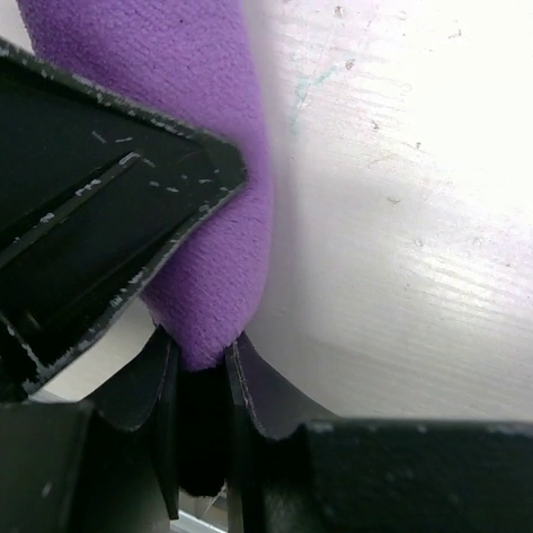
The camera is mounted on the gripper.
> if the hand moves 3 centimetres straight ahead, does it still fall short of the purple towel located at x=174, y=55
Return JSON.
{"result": true}
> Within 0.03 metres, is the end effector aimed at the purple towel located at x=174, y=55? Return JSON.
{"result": false}
